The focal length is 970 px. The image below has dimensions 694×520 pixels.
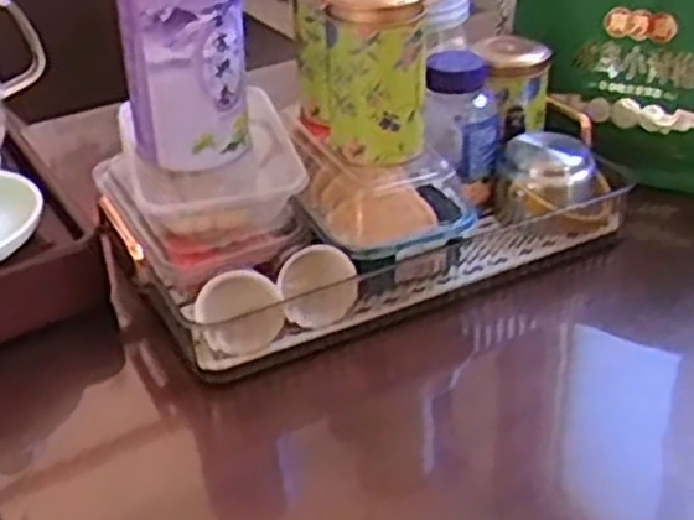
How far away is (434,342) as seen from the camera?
0.716 metres

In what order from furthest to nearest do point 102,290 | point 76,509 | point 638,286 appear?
1. point 76,509
2. point 638,286
3. point 102,290

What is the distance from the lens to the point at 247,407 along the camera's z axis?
65.1cm

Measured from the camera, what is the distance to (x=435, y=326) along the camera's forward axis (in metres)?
0.713

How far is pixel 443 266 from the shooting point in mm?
674

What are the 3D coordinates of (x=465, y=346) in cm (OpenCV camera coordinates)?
(8.9, 6.5, 73.1)

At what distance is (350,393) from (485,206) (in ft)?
0.645

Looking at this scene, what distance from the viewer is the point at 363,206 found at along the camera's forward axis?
67.8 cm

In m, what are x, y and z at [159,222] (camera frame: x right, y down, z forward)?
(-0.128, -0.026, 0.673)

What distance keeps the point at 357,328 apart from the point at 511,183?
0.549 ft

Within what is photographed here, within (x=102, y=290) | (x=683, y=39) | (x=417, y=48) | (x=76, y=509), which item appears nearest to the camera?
(x=417, y=48)

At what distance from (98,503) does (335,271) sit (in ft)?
5.699

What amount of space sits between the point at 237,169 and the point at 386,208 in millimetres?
111

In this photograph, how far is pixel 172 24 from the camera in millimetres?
616

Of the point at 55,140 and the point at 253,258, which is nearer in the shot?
the point at 253,258

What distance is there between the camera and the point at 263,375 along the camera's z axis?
64.9 centimetres

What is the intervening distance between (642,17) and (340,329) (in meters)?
0.385

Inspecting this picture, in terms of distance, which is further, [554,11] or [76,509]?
[76,509]

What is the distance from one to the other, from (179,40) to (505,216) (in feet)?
0.948

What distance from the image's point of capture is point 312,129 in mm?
722

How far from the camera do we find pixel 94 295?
2.357ft

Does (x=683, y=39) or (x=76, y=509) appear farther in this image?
(x=76, y=509)

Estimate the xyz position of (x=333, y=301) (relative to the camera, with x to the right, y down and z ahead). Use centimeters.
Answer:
(-0.8, 2.7, 64.3)
